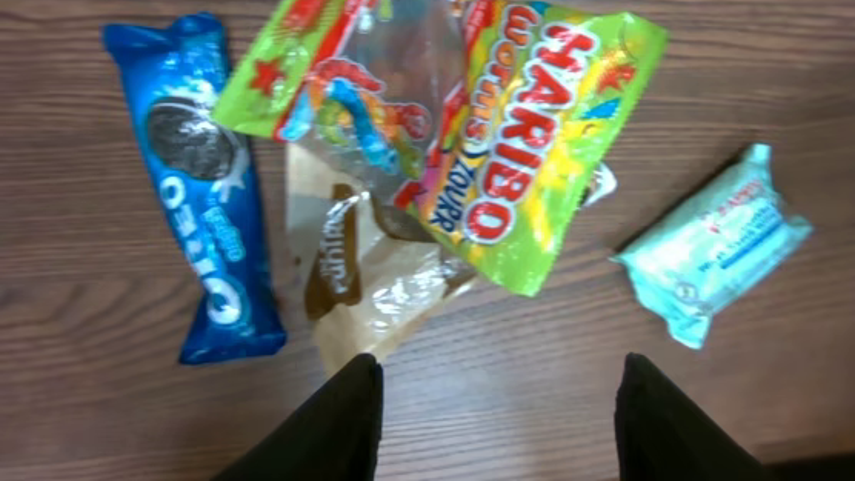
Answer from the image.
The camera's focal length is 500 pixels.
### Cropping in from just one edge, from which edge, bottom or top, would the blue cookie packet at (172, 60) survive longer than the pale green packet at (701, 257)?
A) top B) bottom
B

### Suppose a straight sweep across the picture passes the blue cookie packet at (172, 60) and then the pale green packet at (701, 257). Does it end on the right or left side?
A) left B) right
B

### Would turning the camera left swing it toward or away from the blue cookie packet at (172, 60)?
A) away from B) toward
B

